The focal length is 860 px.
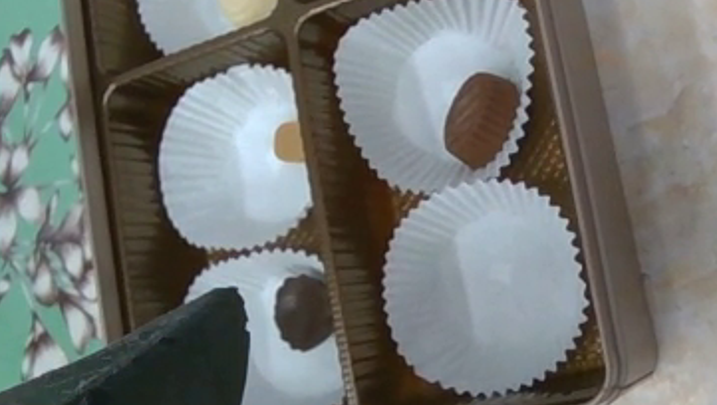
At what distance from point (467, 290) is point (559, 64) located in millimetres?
101

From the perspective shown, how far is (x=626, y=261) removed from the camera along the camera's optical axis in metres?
0.292

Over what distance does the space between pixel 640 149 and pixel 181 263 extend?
0.197m

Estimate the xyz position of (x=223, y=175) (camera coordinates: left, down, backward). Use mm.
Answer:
(56, -12, -393)

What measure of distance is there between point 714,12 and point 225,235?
0.711ft

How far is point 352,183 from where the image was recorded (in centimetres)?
33.5

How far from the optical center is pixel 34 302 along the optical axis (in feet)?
1.488

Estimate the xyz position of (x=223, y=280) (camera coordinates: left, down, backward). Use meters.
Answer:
(0.053, 0.032, -0.372)

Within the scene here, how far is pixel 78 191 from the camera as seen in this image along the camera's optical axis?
0.444 metres

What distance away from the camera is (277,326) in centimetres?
36.6

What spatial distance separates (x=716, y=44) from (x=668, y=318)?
0.334 ft

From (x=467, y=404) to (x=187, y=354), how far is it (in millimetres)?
188

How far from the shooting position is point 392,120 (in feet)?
1.123

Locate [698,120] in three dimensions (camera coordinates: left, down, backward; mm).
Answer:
(-124, -30, -297)

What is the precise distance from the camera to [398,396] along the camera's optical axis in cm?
31.8

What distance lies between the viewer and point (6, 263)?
0.464 m

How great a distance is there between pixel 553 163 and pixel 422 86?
0.071m

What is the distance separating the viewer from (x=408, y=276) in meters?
0.330
